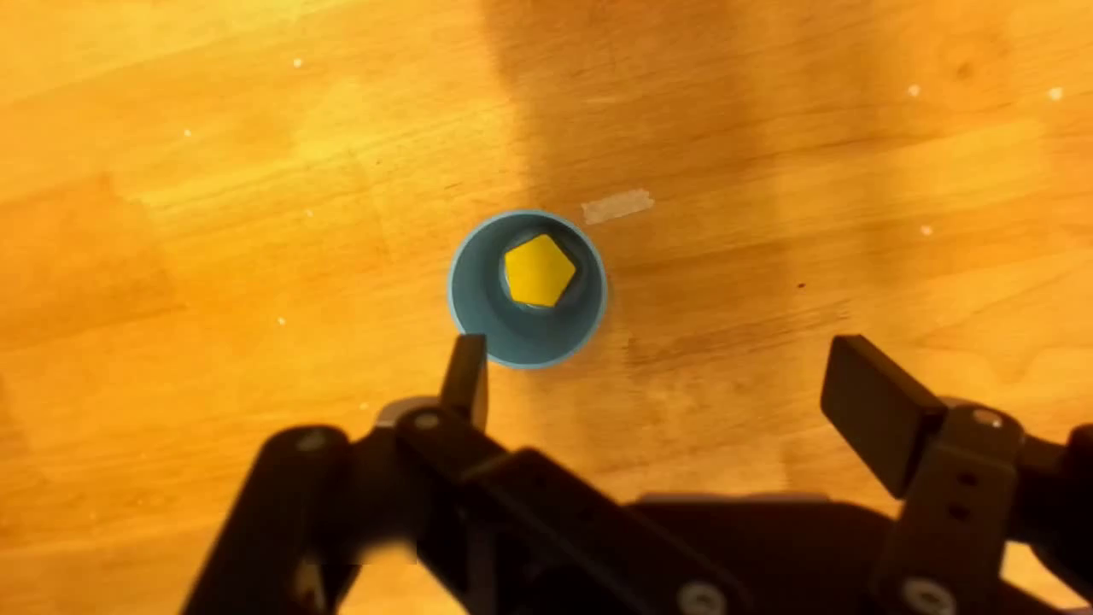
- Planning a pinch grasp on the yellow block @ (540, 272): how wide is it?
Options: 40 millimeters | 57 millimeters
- 40 millimeters
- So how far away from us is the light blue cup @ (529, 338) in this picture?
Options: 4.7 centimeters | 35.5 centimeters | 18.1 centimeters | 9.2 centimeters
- 35.5 centimeters
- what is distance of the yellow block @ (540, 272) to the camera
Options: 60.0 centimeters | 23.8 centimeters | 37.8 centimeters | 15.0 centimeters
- 37.8 centimeters
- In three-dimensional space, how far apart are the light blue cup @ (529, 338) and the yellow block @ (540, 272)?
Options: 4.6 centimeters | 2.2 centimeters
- 4.6 centimeters
